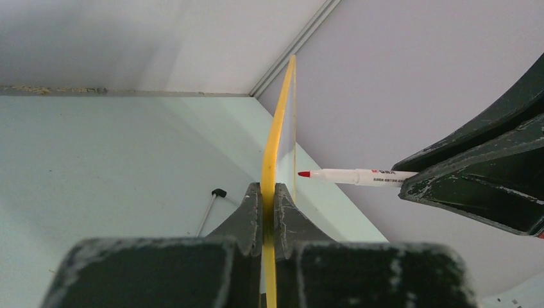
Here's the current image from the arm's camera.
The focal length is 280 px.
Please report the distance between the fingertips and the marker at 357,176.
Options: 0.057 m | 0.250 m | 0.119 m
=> 0.057 m
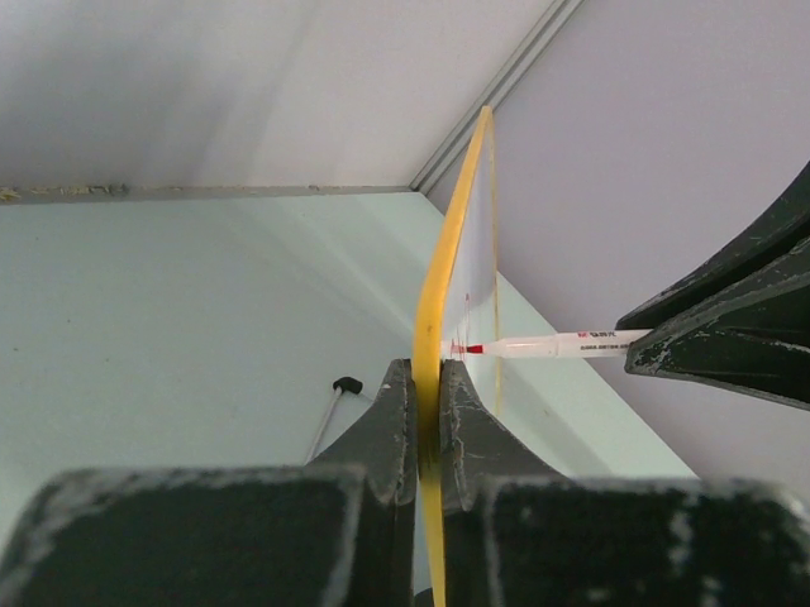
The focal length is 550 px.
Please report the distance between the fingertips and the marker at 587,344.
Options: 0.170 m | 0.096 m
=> 0.096 m
